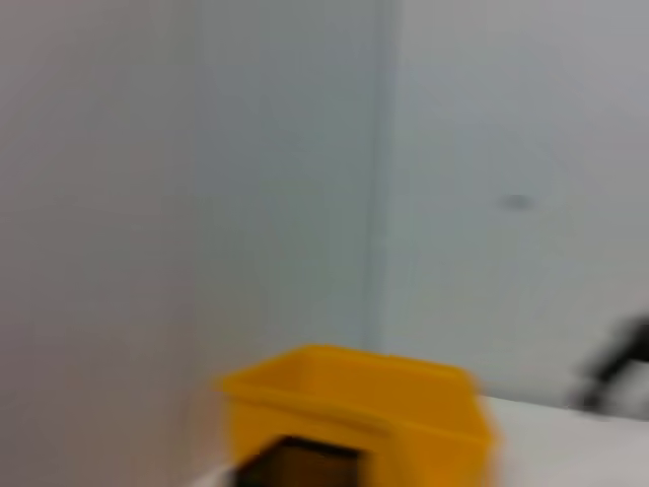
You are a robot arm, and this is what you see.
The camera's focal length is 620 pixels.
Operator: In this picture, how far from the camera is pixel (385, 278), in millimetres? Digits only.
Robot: 908
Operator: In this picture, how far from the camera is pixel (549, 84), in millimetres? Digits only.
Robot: 777
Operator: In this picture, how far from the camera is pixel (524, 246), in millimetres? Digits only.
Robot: 810
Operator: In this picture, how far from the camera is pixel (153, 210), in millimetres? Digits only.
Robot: 528
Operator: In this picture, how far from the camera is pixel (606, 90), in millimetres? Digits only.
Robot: 747
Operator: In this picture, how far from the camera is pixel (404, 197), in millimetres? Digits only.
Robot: 884
